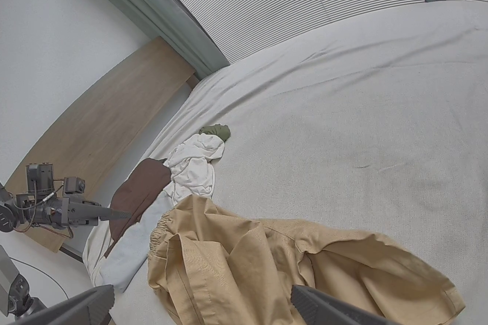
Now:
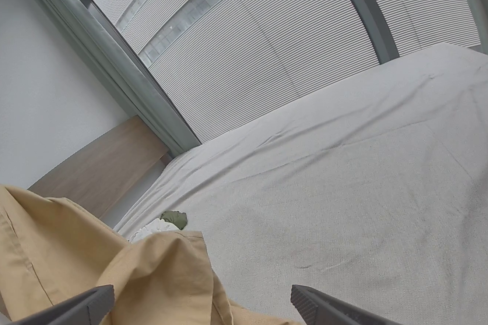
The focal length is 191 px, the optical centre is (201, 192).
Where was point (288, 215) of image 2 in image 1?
[342, 123]
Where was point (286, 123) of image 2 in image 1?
[329, 42]
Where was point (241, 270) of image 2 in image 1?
[298, 171]
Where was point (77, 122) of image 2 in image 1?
[96, 49]
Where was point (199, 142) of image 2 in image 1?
[228, 62]
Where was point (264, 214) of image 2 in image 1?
[316, 122]
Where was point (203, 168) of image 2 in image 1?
[239, 84]
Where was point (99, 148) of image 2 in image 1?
[123, 73]
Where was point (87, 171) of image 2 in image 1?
[113, 97]
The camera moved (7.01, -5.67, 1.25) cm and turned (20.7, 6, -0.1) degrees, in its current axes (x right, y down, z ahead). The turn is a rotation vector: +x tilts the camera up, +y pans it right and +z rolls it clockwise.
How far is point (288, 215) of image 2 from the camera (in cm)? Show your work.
In image 1: (342, 123)
Lens distortion: too large to triangulate
Depth ≈ 34.5 cm
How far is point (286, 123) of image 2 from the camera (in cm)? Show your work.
In image 1: (329, 42)
Lens distortion: too large to triangulate
Depth ≈ 71.3 cm
